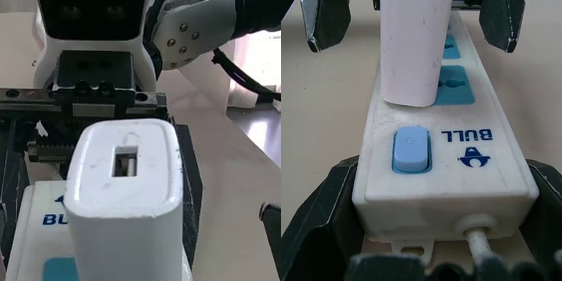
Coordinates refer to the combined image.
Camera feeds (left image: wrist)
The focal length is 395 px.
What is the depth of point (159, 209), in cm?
7.6
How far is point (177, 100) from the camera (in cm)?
32.2
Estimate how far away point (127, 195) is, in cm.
8.1
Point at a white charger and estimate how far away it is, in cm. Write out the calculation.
Pixel: (127, 236)
Edge pixels: (73, 240), (181, 240)
Size in the image = 181 - 73 = 108 px
Actual size ≈ 2.3 cm
Distance from the camera = focal length × actual size / size in the image = 395 × 2.3 / 108 = 8.4 cm
